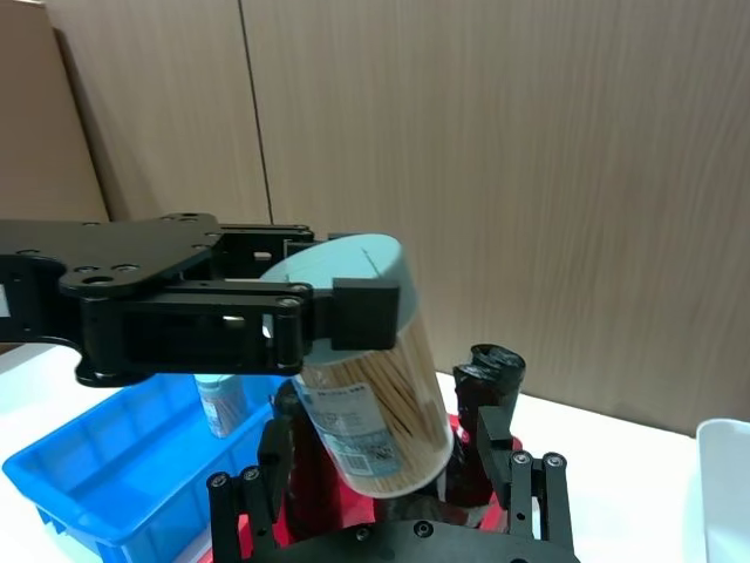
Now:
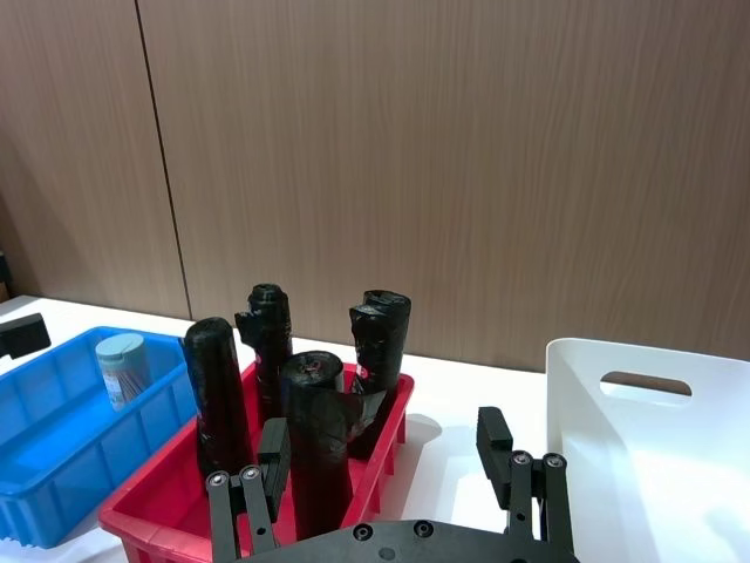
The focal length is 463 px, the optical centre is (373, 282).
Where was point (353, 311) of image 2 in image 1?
[457, 370]
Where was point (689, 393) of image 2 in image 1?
out of view
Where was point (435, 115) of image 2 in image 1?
[562, 131]
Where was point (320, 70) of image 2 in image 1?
[428, 80]
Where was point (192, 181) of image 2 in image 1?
[291, 194]
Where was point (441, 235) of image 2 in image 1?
[559, 267]
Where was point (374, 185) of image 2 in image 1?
[483, 208]
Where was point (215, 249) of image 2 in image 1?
hidden
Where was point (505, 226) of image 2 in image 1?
[642, 263]
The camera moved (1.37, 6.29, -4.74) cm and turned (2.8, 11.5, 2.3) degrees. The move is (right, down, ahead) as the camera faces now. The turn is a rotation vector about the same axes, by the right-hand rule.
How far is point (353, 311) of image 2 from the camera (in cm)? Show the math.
Same point in image 1: (457, 370)
Lens distortion: small
Without the rotation = (457, 370) rotated by (-2.8, -11.5, -2.3) degrees = (367, 390)
Parallax in y = 390 - 311 = 79 px
Pixels from centre = 390 - 282 = 108 px
Depth = (focal length * move down - pixels from centre * move ahead) / parallax = (463 * 6.29 - 108 * (-4.74)) / 79 = (2912.27 - (-511.92)) / 79 = 3424.19 / 79 = 43.3 cm
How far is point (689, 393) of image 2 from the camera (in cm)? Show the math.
Same point in image 1: out of view, so can't triangulate
Depth ≈ 55.6 cm
